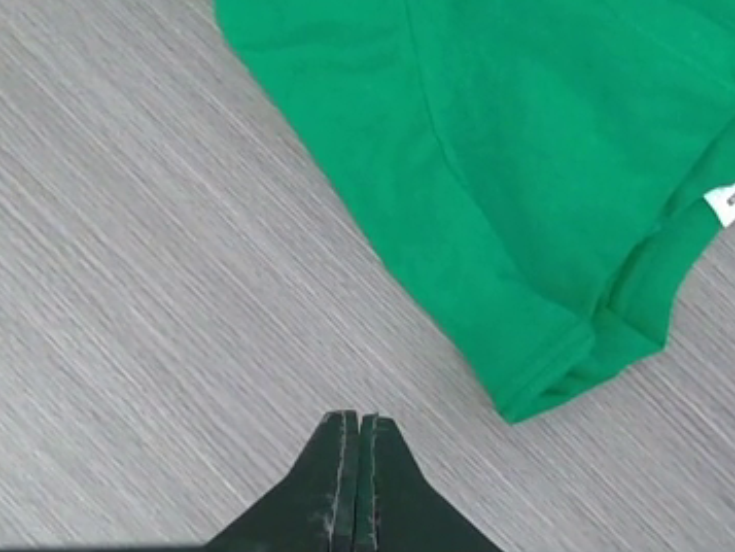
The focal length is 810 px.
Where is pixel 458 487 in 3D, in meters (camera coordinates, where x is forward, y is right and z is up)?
(0.344, 0.039, -0.092)

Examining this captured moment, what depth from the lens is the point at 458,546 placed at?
8.4cm

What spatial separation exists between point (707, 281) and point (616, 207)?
0.055m

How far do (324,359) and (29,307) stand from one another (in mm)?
130

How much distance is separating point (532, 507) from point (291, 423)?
4.37 inches

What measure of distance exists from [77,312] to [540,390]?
20.3 cm

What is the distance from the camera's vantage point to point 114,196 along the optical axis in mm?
359

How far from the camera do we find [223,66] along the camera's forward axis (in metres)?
0.370

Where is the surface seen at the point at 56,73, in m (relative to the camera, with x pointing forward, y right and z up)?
(0.367, -0.139, 0.090)

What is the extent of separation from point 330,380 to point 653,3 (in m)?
0.223

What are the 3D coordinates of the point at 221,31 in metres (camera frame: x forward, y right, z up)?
(0.365, -0.064, 0.107)

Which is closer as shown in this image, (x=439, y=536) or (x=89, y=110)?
(x=439, y=536)

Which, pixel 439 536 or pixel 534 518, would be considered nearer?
pixel 439 536

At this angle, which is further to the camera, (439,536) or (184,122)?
(184,122)

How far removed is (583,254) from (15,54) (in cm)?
26.8

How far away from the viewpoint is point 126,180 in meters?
0.361

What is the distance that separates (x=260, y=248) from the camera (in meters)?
0.358

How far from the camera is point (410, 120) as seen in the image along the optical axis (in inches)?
14.04

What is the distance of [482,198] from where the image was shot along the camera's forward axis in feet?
1.153

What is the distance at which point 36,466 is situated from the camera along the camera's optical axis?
1.116 ft

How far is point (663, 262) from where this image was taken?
356 mm
